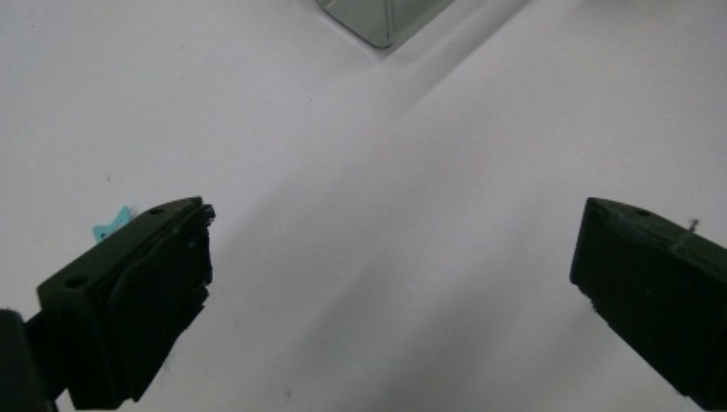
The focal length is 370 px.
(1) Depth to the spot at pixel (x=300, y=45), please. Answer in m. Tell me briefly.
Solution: 0.178 metres from the camera.
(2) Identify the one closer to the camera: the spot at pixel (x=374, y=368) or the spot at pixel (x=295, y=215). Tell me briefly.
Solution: It's the spot at pixel (x=374, y=368).
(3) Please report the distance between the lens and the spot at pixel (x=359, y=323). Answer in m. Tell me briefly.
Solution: Somewhere near 0.128 metres.
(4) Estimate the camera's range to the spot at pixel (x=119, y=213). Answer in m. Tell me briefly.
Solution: Somewhere near 0.155 metres.
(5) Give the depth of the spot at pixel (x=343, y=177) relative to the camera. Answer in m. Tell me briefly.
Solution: Roughly 0.150 metres from the viewpoint.
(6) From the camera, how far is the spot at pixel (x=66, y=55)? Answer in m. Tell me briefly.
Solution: 0.196 metres.
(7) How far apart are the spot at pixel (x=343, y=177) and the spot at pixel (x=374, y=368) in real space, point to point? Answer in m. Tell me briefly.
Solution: Best guess: 0.071 metres.
